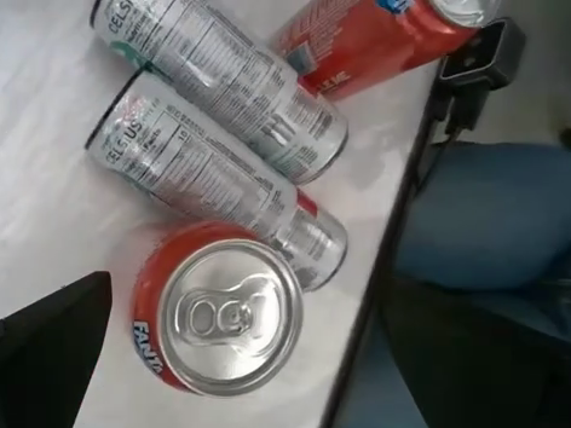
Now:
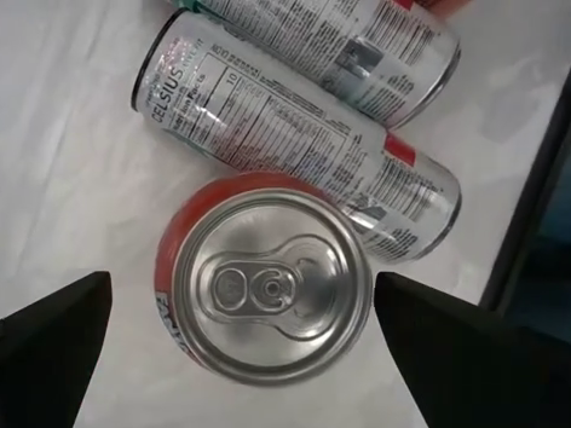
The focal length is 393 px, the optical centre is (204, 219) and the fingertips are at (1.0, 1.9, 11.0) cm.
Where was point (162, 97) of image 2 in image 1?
[120, 144]
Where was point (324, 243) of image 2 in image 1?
[271, 282]
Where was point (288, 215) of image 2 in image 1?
[246, 260]
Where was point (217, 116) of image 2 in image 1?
[167, 165]
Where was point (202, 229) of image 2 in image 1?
[183, 269]
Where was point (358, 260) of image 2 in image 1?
[294, 296]
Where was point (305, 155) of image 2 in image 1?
[238, 203]
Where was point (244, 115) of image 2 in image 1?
[191, 167]
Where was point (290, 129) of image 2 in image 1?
[228, 182]
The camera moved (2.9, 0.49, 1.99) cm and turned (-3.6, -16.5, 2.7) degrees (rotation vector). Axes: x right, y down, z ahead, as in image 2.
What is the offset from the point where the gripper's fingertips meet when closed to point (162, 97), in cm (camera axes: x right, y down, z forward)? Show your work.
In image 1: (120, 144)
Lens distortion: small
Corrected for the turn = (120, 144) rotated by (3.6, 16.5, -2.7) degrees = (230, 121)
Parallax in x = 230 - 162 = 68 px
Pixels from centre = 230 - 204 = 26 px
Depth = (focal length * move right - pixels from centre * move ahead) / parallax = (393 * 2.9 - 26 * 1.99) / 68 = (1139.7 - 51.74) / 68 = 1087.96 / 68 = 16.0 cm
Right of the camera = (x - centre x) * depth / focal length = (162 - 204) * 16.0 / 393 = -1.7 cm
Down from the camera = (y - centre y) * depth / focal length = (97 - 219) * 16.0 / 393 = -5.0 cm
Offset = (right, down, depth) - fingertips = (-1.7, -5.0, 16.0) - (1.0, 1.9, 11.0) = (-2.7, -6.9, 5.0) cm
Between the fingers? no
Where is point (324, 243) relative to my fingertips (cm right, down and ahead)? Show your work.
In image 1: (271, 282)
Lens distortion: small
Corrected for the turn = (271, 282) rotated by (3.6, 16.5, -2.7) degrees = (399, 255)
Parallax in x = 399 - 324 = 75 px
Pixels from centre = 399 - 204 = 195 px
Depth = (focal length * move right - pixels from centre * move ahead) / parallax = (393 * 2.9 - 195 * 1.99) / 75 = (1139.7 - 388.05) / 75 = 751.65 / 75 = 10.0 cm
Right of the camera = (x - centre x) * depth / focal length = (324 - 204) * 10.0 / 393 = 3.1 cm
Down from the camera = (y - centre y) * depth / focal length = (243 - 219) * 10.0 / 393 = 0.6 cm
Offset = (right, down, depth) - fingertips = (3.1, 0.6, 10.0) - (1.0, 1.9, 11.0) = (2.1, -1.3, -1.0) cm
Between the fingers? maybe
